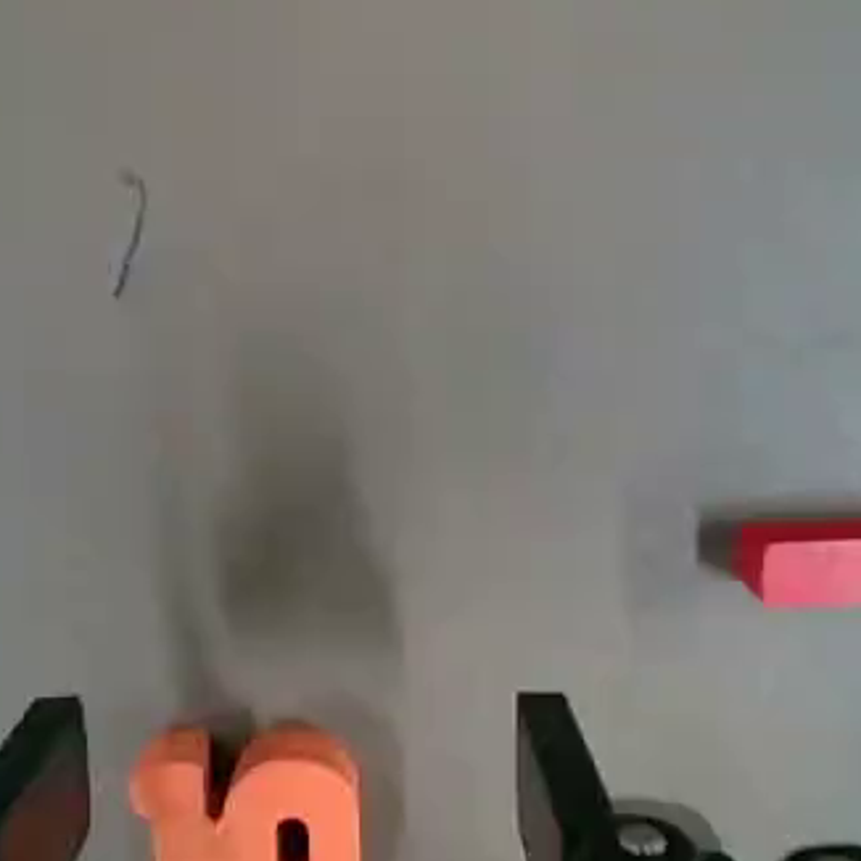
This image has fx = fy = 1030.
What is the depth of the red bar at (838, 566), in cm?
18.2
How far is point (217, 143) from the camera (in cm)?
17.3
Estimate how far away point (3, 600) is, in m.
0.182
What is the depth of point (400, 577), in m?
0.184
